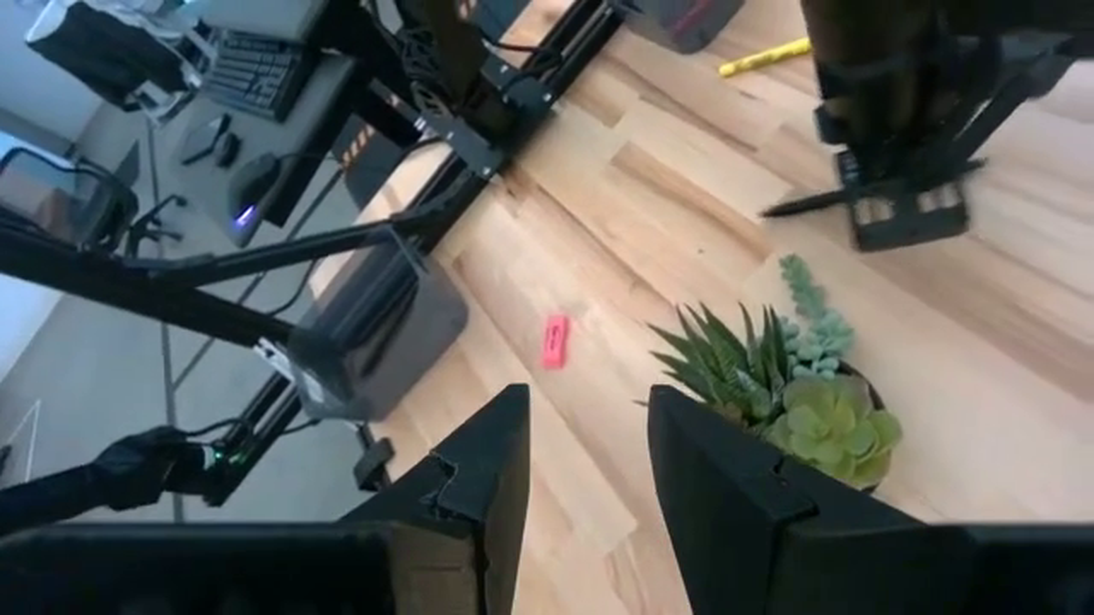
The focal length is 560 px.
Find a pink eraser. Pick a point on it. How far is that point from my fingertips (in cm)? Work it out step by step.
Where the fingertips would meet: at (596, 406), depth ≈ 10.9 cm
Pink eraser: at (556, 332), depth ≈ 52.8 cm
Forward = object depth - fingertip depth = 52.8 - 10.9 = 41.9 cm
Right of the fingertips ≈ 0.3 cm
Down from the fingertips ≈ 0.1 cm
Distance = sqrt(forward^2 + right^2 + down^2) = sqrt(41.9^2 + 0.3^2 + 0.1^2) = 41.9 cm
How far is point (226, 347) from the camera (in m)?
2.814
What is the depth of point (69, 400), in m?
3.831
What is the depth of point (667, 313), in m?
0.470
